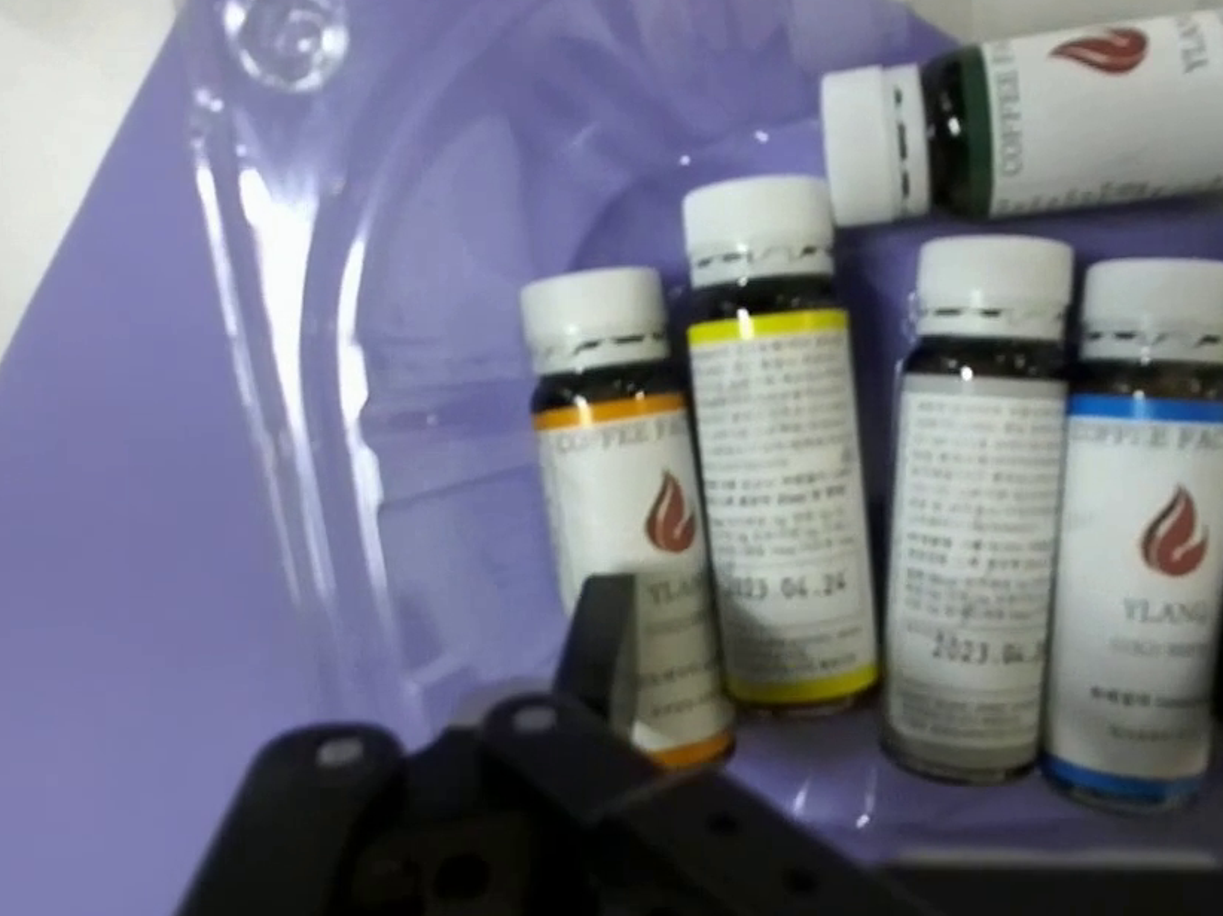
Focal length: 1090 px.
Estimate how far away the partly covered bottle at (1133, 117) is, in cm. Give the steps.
Actual size ≈ 2.4 cm
Opposite edges: (1120, 22), (1145, 197)
Size in the image = √((1145 − 1120)² + (197 − 22)²) = 177 px
Depth = focal length × actual size / size in the image = 1090 × 2.4 / 177 = 14.8 cm
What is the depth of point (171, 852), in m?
0.210
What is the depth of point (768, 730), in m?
0.184
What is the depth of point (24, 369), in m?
0.200
